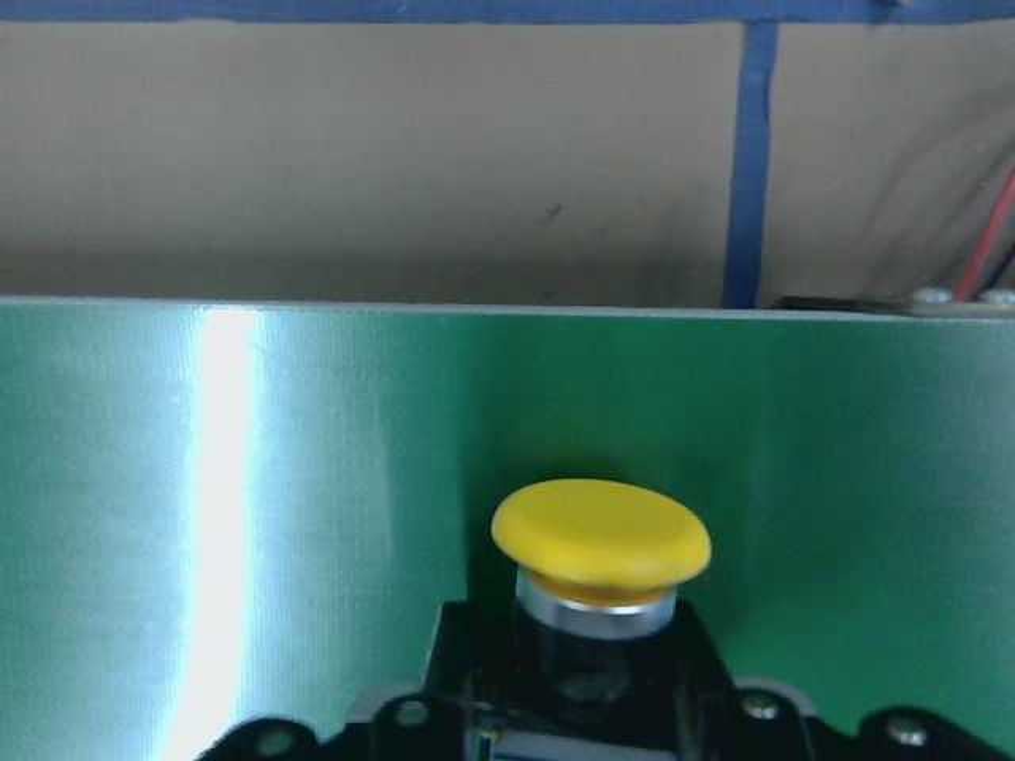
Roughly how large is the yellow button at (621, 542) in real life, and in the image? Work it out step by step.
Real size ≈ 4.0 cm
Edges: (497, 542), (709, 542)
Size in pixels = 709 - 497 = 212 px
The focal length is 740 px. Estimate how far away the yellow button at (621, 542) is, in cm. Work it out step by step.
Distance = focal length · real size / size in pixels = 740 · 4.0 / 212 = 14.0 cm
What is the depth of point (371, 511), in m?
0.157
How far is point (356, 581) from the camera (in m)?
0.159
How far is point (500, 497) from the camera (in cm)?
15.6
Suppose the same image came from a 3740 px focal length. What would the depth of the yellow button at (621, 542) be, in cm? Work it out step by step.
Distance = focal length · real size / size in pixels = 3740 · 4.0 / 212 = 70.6 cm
